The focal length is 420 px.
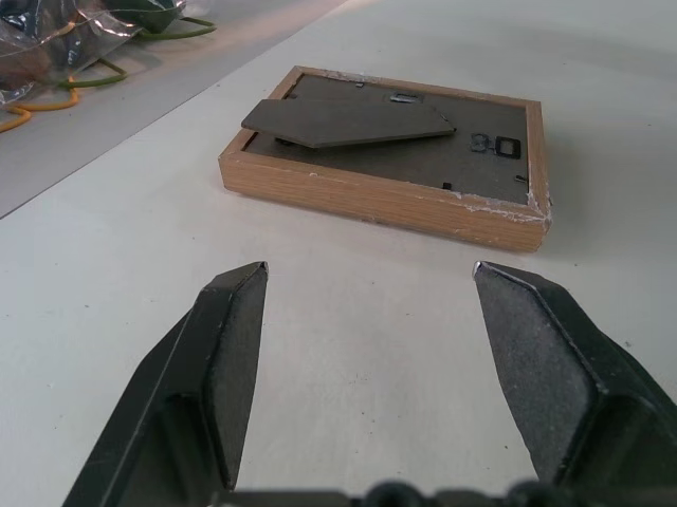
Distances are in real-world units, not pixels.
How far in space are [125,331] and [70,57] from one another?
0.254 metres

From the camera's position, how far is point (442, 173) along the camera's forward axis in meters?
0.211

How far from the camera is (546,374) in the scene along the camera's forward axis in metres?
0.072

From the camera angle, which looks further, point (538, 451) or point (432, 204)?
point (432, 204)

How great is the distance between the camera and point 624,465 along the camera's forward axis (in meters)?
0.062

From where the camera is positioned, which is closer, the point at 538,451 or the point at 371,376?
the point at 538,451

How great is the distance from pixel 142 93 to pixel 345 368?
0.866 ft

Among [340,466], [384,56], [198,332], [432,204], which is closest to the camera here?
[198,332]

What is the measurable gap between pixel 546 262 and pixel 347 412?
0.121 m

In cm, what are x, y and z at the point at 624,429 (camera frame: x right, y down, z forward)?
(4.2, 2.6, 6.1)

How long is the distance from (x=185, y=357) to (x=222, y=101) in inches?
10.64

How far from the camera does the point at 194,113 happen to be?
288 mm

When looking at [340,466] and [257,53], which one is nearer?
[340,466]

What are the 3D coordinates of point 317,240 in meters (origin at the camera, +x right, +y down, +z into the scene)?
(-0.010, -0.007, 0.211)

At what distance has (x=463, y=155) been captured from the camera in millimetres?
222

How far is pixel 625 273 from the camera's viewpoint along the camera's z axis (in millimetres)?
196

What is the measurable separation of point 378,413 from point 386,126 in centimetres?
14.9

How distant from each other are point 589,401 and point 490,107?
0.233 meters

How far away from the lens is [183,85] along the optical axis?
31.4 centimetres

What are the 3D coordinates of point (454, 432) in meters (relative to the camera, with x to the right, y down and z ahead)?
(0.041, 0.064, 0.148)

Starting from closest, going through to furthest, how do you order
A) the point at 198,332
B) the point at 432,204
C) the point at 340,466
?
the point at 198,332, the point at 340,466, the point at 432,204

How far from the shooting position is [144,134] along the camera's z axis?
0.893 feet

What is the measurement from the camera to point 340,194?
0.212 m
